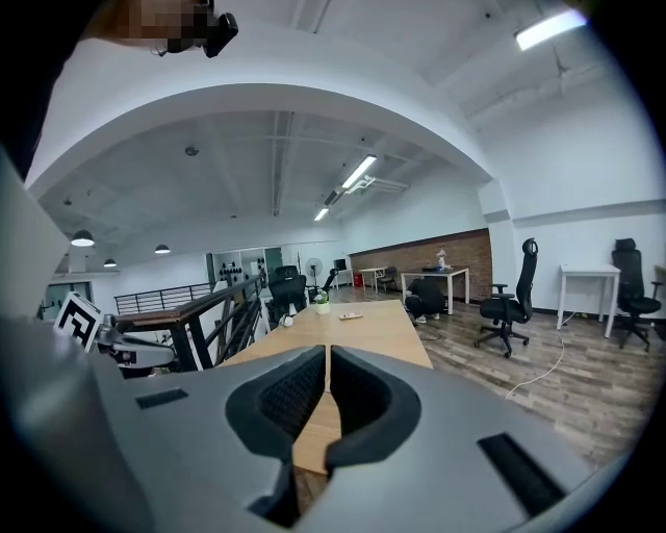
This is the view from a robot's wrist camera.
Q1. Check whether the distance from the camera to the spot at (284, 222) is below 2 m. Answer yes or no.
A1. No.

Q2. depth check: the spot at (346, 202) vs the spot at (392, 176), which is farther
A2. The spot at (346, 202).

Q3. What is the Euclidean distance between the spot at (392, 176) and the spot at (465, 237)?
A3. 2.26 m.

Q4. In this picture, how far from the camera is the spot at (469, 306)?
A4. 2.34 m.

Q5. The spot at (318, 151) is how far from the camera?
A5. 2.69 m.

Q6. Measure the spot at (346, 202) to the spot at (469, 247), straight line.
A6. 3.79 m.

